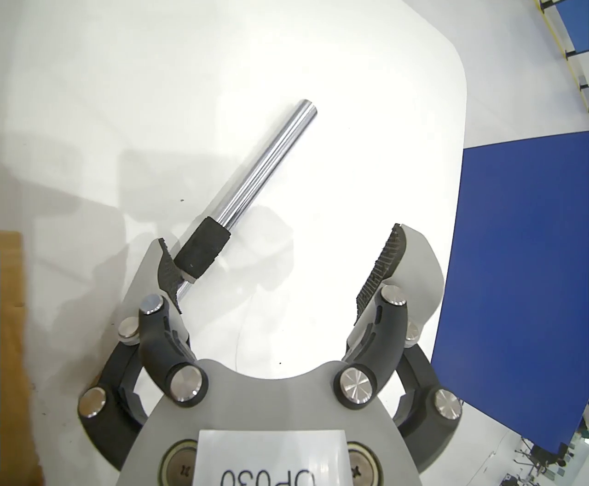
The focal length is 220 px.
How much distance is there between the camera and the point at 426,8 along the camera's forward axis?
1.12 metres

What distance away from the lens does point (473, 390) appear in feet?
1.59

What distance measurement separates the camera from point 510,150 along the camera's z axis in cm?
42.2

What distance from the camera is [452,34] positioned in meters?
1.26

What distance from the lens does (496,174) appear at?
449 mm

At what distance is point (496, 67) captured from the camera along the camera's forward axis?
1.59 meters

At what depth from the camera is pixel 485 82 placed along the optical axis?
1527 millimetres

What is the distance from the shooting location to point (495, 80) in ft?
5.28
